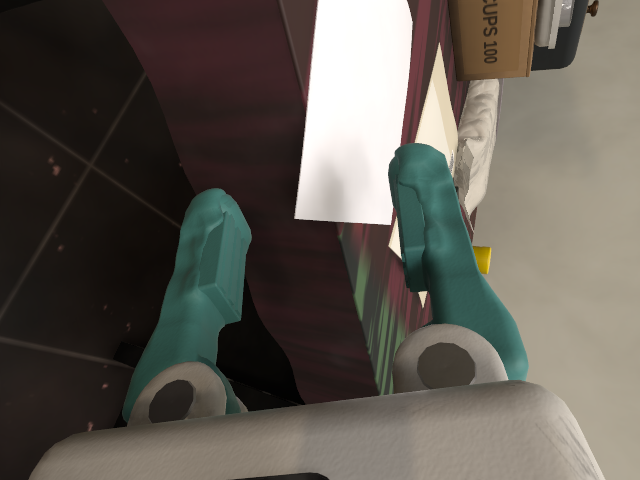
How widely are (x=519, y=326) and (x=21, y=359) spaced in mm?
767

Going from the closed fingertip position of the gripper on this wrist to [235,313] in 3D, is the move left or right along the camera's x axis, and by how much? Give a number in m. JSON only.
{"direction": "left", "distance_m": 0.021}

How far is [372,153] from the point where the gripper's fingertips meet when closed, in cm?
5.5

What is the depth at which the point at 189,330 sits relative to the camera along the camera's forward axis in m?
0.09

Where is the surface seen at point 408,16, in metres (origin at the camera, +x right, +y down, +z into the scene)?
(0.043, -0.108, 0.185)

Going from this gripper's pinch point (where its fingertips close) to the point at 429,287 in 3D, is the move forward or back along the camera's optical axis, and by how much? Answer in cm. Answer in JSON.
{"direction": "back", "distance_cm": 3.6}

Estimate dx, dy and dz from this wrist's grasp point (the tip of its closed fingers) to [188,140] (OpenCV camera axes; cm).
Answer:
(-4.8, -2.4, 2.3)

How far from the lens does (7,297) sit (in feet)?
1.87

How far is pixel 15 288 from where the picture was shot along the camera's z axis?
1.896 feet

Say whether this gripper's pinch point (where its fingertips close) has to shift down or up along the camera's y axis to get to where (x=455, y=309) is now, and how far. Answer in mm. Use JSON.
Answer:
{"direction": "down", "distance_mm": 27}

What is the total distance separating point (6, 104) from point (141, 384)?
65.6 centimetres

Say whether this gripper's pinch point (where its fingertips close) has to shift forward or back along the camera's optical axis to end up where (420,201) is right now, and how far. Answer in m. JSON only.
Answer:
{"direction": "back", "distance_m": 0.027}

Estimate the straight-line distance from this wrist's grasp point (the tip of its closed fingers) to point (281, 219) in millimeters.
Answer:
36

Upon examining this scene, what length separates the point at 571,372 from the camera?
20.61 inches

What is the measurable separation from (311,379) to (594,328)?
48.5cm

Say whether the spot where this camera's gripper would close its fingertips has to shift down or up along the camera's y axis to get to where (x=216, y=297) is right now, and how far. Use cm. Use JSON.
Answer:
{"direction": "down", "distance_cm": 2.8}

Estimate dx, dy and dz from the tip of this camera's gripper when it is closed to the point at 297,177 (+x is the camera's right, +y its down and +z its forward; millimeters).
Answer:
(-6, -9, 14)

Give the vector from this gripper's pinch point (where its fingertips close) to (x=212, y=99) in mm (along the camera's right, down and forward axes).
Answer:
(-35, -34, 6)

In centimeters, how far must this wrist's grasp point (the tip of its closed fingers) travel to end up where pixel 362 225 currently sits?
5.1

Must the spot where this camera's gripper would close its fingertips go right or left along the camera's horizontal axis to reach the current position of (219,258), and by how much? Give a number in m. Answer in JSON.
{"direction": "left", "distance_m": 0.025}
